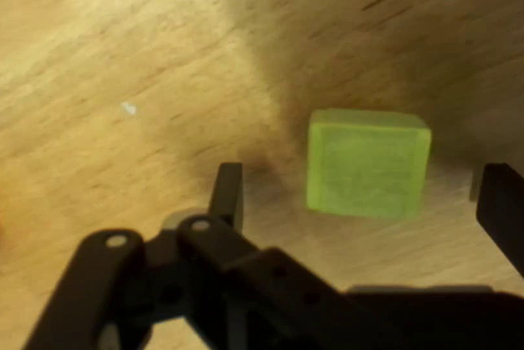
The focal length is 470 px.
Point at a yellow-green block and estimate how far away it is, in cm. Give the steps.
Pixel: (370, 169)
Opposite edges: (307, 158), (427, 168)
Size in the image = √((427 − 307)² + (168 − 158)²) = 120 px
Actual size ≈ 3.4 cm
Depth = focal length × actual size ÷ size in the image = 470 × 3.4 ÷ 120 = 13.3 cm
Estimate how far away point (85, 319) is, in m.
0.084
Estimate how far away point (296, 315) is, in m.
0.080
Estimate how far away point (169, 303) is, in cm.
11.4
